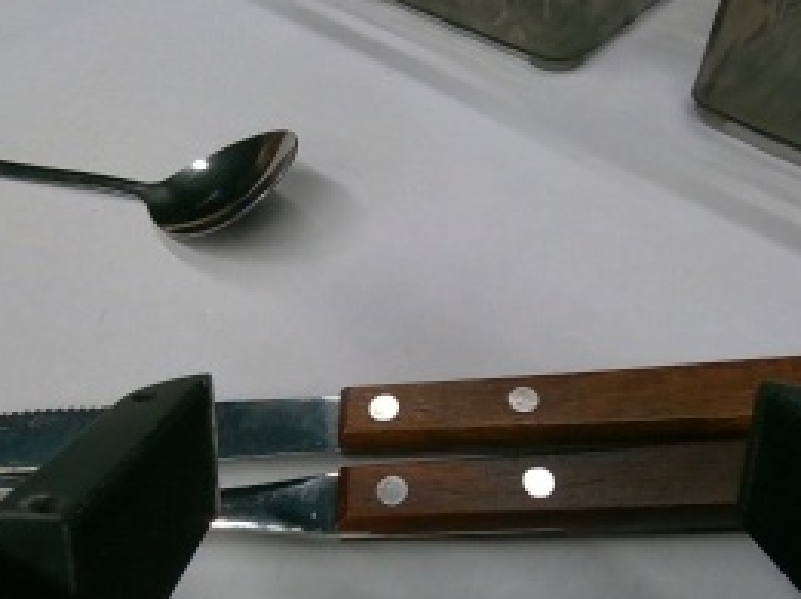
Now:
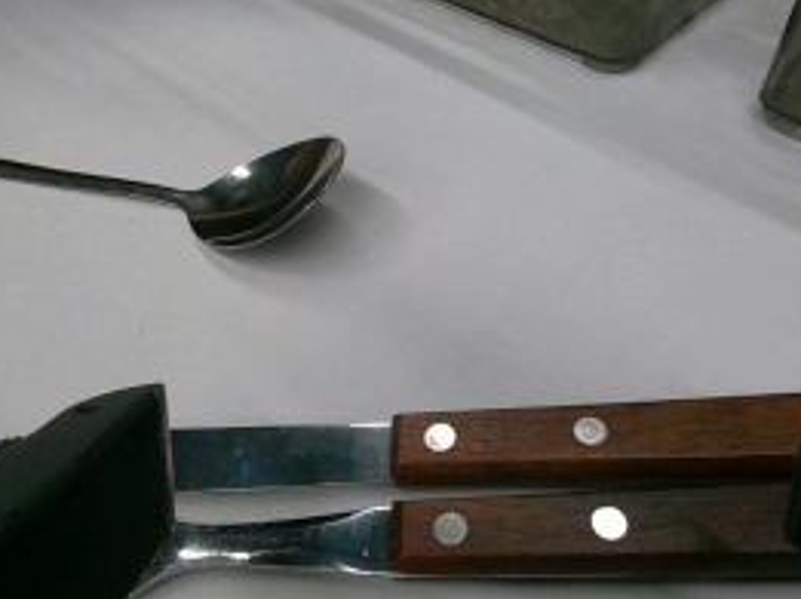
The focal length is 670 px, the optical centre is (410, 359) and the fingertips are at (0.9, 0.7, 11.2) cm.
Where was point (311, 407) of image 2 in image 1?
[266, 383]
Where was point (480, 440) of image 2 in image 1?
[421, 410]
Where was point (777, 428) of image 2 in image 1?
[695, 394]
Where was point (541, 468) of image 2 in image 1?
[477, 434]
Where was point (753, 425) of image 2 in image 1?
[673, 392]
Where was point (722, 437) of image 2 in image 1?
[645, 403]
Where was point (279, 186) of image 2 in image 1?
[236, 177]
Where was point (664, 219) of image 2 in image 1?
[600, 207]
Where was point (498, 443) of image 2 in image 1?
[438, 412]
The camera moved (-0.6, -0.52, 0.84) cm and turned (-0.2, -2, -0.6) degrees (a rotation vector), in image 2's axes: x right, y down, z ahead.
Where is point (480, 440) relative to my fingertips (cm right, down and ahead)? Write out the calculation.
In image 1: (421, 410)
Lens distortion: small
With the camera's turn undone = (421, 410) rotated by (0.2, 2, 0.6) degrees = (444, 408)
Disparity in x = 444 − 480 = -36 px
Pixels from centre = 444 − 410 = 34 px
Depth = (focal length × move right − pixels from centre × move ahead) ÷ disparity = (670 × (-0.6) − 34 × 0.84) ÷ (-36) = (-402 − 28.56) ÷ (-36) = -430.56 ÷ (-36) = 12.0 cm
Right of the camera = (x − centre x) × depth ÷ focal length = (480 − 410) × 12.0 ÷ 670 = 1.3 cm
Down from the camera = (y − centre y) × depth ÷ focal length = (440 − 359) × 12.0 ÷ 670 = 1.5 cm
From the fingertips = (right, down, depth) − fingertips = (1.3, 1.5, 12.0) − (0.9, 0.7, 11.2) = (0.4, 0.8, 0.8) cm
Between the fingers? yes
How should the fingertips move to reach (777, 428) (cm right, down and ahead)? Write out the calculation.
In image 1: (695, 394)
Lens distortion: small
With the camera's turn undone = (695, 394) rotated by (0.2, 2, 0.6) degrees = (723, 395)
Disparity in x = 723 − 777 = -54 px
Pixels from centre = 723 − 410 = 313 px
Depth = (focal length × move right − pixels from centre × move ahead) ÷ disparity = (670 × (-0.6) − 313 × 0.84) ÷ (-54) = (-402 − 262.92) ÷ (-54) = -664.92 ÷ (-54) = 12.3 cm
Right of the camera = (x − centre x) × depth ÷ focal length = (777 − 410) × 12.3 ÷ 670 = 6.7 cm
Down from the camera = (y − centre y) × depth ÷ focal length = (428 − 359) × 12.3 ÷ 670 = 1.3 cm
From the fingertips = (right, down, depth) − fingertips = (6.7, 1.3, 12.3) − (0.9, 0.7, 11.2) = (5.8, 0.6, 1.1) cm
Between the fingers? no
